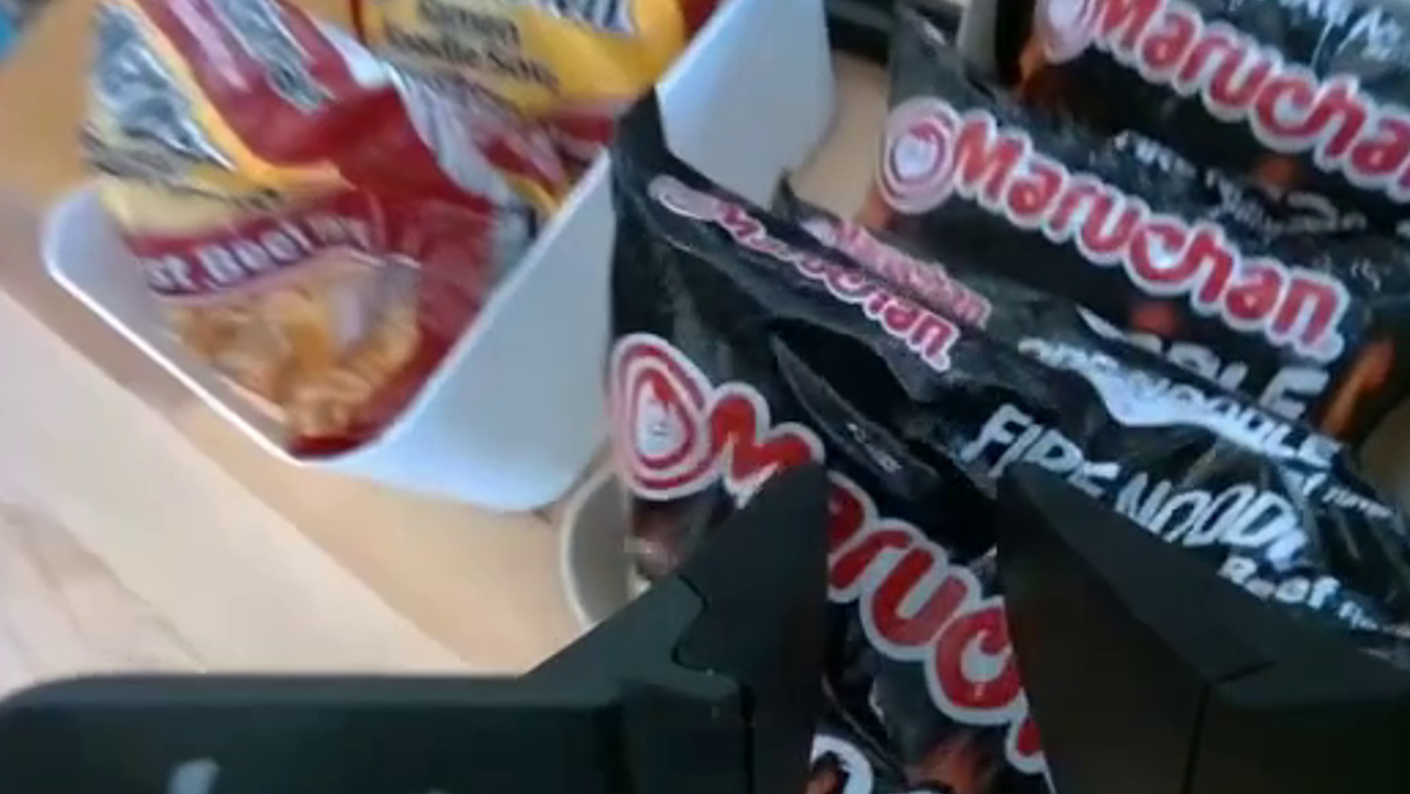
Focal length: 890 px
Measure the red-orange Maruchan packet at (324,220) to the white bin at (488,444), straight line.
2.5 in
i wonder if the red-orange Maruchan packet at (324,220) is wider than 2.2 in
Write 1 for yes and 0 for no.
1
